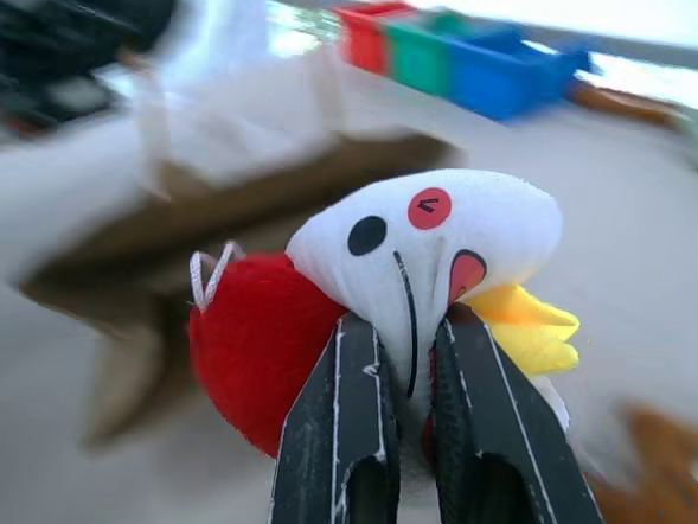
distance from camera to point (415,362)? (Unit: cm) about 8.0 centimeters
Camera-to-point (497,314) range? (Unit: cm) about 9.6 centimeters
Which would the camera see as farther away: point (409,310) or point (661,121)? point (661,121)
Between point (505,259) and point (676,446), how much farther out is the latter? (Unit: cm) about 11.5 centimeters
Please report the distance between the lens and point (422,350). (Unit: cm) about 8.1 centimeters
